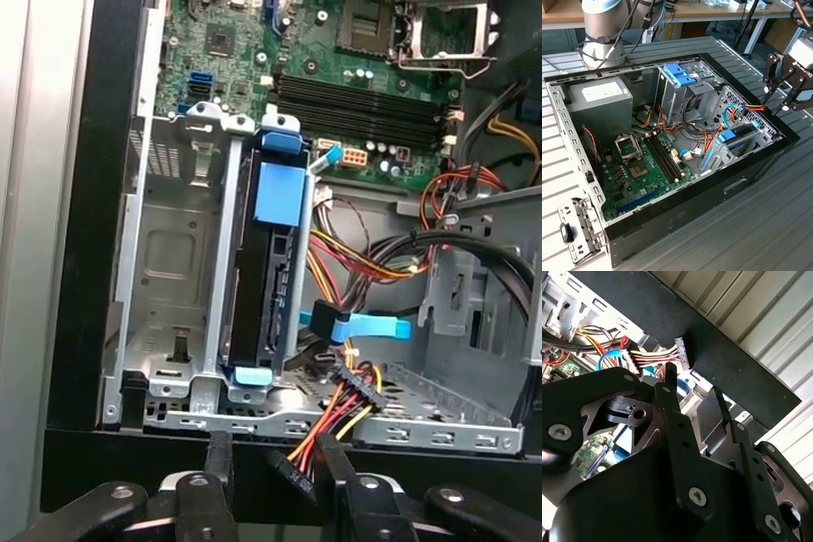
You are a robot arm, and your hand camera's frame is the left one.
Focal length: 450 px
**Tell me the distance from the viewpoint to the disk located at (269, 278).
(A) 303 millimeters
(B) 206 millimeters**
B

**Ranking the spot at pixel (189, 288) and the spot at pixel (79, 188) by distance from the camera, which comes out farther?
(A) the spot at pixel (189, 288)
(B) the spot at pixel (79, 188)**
A

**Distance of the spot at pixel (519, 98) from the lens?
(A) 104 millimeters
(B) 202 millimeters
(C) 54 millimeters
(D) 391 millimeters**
D

